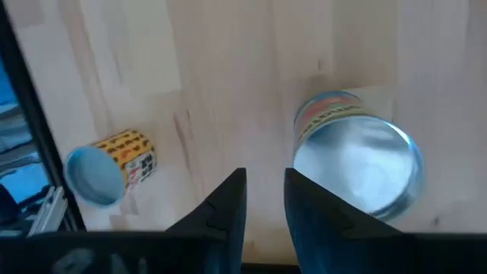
[INFO] TCP approach offset of the yellow-labelled can @ <115, 167>: 10.2 cm
[INFO] left/right shift for the yellow-labelled can @ <115, 167>: 12.6 cm to the left
